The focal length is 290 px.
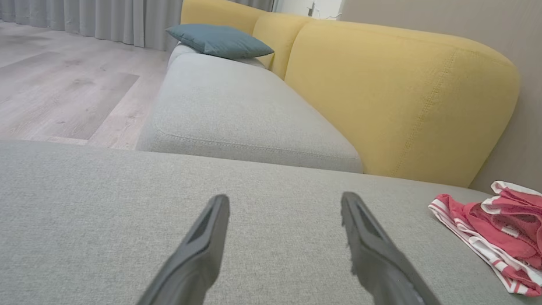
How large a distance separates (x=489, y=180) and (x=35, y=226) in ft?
3.237

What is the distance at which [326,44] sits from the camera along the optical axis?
4.023ft

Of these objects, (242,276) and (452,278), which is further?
(452,278)

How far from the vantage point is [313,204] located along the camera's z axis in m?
0.386

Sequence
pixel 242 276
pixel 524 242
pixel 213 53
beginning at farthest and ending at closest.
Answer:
pixel 213 53 > pixel 524 242 > pixel 242 276

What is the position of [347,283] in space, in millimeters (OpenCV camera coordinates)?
(75, 128, 266)

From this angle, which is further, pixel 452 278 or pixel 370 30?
pixel 370 30

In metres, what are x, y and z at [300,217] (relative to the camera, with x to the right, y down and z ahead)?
(0.037, 0.082, 0.349)

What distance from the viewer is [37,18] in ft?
10.409

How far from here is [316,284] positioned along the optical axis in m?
0.258

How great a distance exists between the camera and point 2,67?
1767 millimetres

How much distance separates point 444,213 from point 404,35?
59.3cm

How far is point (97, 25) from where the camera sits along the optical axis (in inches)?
130.47

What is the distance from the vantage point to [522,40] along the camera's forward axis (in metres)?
0.748

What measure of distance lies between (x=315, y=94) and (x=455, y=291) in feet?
3.363

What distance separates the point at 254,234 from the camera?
30.4cm

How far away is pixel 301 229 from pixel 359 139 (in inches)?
23.68

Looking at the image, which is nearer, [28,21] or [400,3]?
[400,3]

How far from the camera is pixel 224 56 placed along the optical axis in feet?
5.492

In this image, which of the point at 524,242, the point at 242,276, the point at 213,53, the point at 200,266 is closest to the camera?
the point at 200,266

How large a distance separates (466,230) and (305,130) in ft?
1.499

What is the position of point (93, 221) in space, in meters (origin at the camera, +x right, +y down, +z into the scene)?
(-0.173, 0.067, 0.277)

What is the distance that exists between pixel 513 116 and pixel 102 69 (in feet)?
8.135
